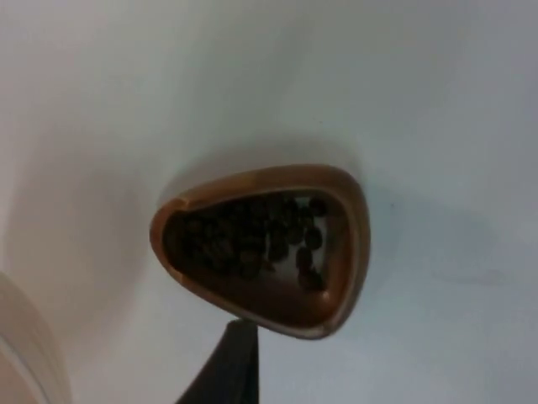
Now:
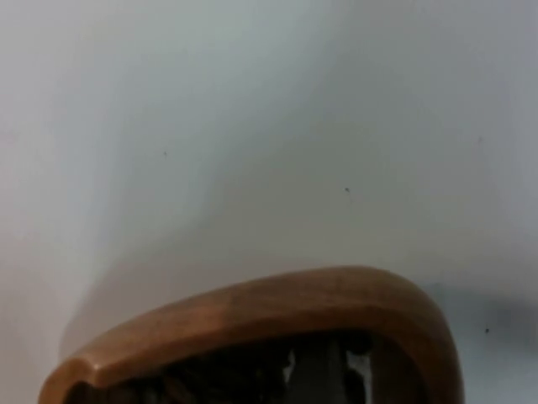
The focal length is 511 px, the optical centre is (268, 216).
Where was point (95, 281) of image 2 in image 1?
[183, 163]
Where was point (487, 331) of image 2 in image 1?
[392, 205]
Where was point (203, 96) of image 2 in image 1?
[249, 64]
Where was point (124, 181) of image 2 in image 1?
[203, 108]
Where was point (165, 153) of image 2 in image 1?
[226, 94]
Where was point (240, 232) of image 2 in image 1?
[263, 141]
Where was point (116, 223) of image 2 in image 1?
[197, 131]
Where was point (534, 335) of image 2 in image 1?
[417, 206]
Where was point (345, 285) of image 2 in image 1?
[316, 168]
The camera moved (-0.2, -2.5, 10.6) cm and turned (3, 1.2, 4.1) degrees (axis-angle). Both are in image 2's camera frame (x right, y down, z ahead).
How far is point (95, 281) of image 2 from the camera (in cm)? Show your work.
Match in image 1: (183, 163)
Lens distortion: small
Without the rotation = (183, 163) rotated by (-3, -1.2, -4.1) degrees = (170, 196)
Shift in y = 196 - 281 = -85 px
Pixels from centre = 196 - 216 = -20 px
Depth = (focal length * move down - pixels from centre * move ahead) / shift = (511 * (-2.5) - (-20) * 10.6) / (-85) = (-1277.5 - (-212)) / (-85) = -1065.5 / (-85) = 12.5 cm
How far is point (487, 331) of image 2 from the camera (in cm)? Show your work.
Match in image 1: (392, 205)
Lens distortion: small
Without the rotation = (392, 205) rotated by (-3, -1.2, -4.1) degrees = (381, 223)
Shift in y = 223 - 331 = -108 px
Pixels from centre = 223 - 216 = 7 px
Depth = (focal length * move down - pixels from centre * move ahead) / shift = (511 * (-2.5) - 7 * 10.6) / (-108) = (-1277.5 - 74.2) / (-108) = -1351.7 / (-108) = 12.5 cm
